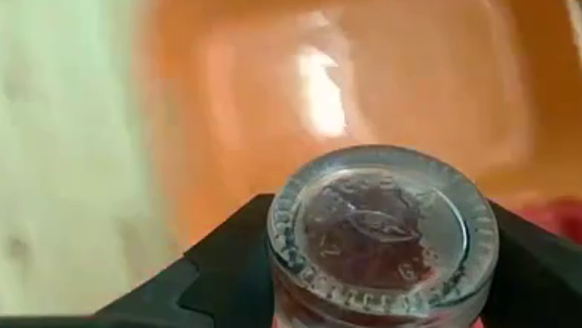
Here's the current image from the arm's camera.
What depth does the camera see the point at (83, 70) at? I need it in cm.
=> Its depth is about 27.2 centimeters.
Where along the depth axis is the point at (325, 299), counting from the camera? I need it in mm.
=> Estimated at 74 millimeters.
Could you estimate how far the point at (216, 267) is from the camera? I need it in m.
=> Roughly 0.073 meters from the viewpoint.
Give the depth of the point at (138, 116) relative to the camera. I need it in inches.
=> That's 10.8 inches.
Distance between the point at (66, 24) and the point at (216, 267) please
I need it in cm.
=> Straight line: 24.8 centimeters.
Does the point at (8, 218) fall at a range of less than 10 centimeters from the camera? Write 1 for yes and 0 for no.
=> 0
